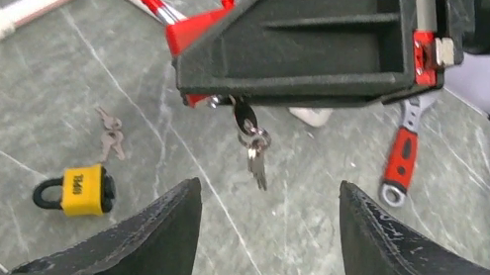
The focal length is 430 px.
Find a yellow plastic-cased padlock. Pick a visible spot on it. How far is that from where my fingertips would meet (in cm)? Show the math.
Where the fingertips would meet: pixel (270, 188), depth ≈ 14.9 cm
Yellow plastic-cased padlock: pixel (86, 184), depth ≈ 40.6 cm
Forward = object depth - fingertip depth = 40.6 - 14.9 = 25.7 cm
Right of the fingertips ≈ -18.6 cm
Down from the fingertips ≈ 2.7 cm
Straight-line distance = √(forward² + right² + down²) = √(25.7² + (-18.6)² + 2.7²) = 31.8 cm
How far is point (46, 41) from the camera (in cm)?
52.4
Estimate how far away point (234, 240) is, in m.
0.448
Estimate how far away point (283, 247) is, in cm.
46.0
